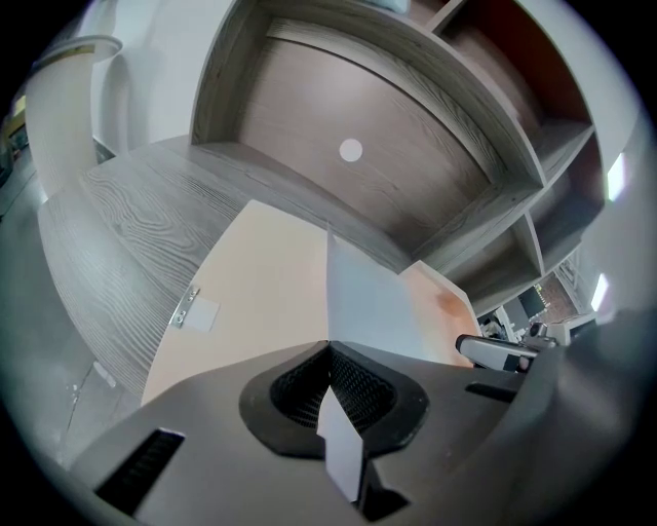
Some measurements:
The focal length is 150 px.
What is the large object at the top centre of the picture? It is a piece of grey wood-grain furniture with open compartments.
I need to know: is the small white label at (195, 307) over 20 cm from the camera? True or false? false
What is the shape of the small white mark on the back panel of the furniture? Round
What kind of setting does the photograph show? It shows an indoor space with wood-grain furniture and a smooth grey floor.
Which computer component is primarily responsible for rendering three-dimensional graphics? The graphics processing unit
